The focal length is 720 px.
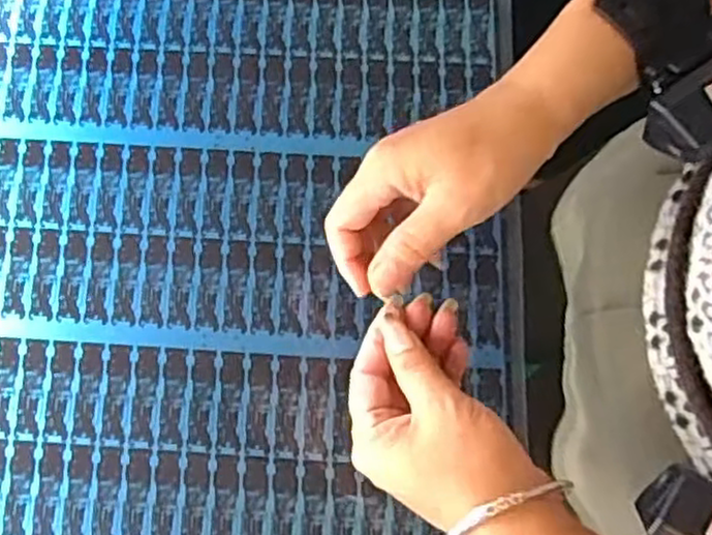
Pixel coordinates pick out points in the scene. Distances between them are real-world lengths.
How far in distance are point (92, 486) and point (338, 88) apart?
1.098ft

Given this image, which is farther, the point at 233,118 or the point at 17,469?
the point at 233,118

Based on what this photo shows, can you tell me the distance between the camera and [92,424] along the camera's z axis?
1.508ft

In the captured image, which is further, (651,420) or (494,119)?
(651,420)

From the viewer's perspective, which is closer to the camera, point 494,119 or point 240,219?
point 494,119

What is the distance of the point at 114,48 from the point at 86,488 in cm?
32.2

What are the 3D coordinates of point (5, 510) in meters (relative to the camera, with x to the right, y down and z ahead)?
(-0.227, 0.159, 0.438)

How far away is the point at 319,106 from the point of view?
1.775 feet

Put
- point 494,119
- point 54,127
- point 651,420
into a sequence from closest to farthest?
point 494,119, point 651,420, point 54,127

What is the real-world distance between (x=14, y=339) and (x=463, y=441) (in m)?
0.302

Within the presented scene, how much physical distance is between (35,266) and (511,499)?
335 millimetres

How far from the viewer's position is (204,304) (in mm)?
491

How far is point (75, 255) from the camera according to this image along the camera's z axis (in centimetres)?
48.0

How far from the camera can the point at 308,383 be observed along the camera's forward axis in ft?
1.624

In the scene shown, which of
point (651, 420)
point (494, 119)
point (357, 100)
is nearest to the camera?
point (494, 119)

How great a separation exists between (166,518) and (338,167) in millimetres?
271

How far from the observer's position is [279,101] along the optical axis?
535mm

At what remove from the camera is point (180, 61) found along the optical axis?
530mm

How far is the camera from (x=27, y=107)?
49.5 cm

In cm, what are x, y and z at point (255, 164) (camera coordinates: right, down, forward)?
(-7.5, -7.6, 52.2)

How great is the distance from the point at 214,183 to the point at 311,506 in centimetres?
23.0

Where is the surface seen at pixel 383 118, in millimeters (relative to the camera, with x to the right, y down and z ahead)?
(18, -112, 550)

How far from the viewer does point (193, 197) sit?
0.507 metres
